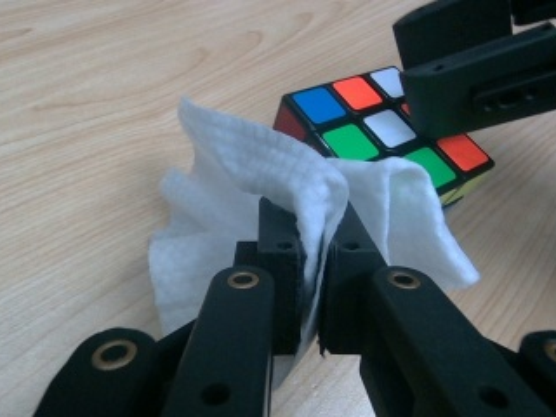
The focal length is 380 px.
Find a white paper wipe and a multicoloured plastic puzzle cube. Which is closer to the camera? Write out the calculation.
White paper wipe: at (254, 164), depth ~ 9.2 cm
Multicoloured plastic puzzle cube: at (346, 117), depth ~ 12.7 cm
Comparison: 9.2 < 12.7
Closer to the camera: white paper wipe
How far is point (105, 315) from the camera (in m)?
0.13
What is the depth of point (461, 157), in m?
0.13
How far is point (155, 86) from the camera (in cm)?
19.8
